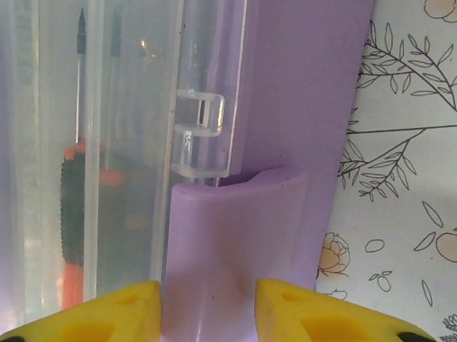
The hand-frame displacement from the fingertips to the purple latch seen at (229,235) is 5 mm to the right, 21 mm up and 1 mm back.
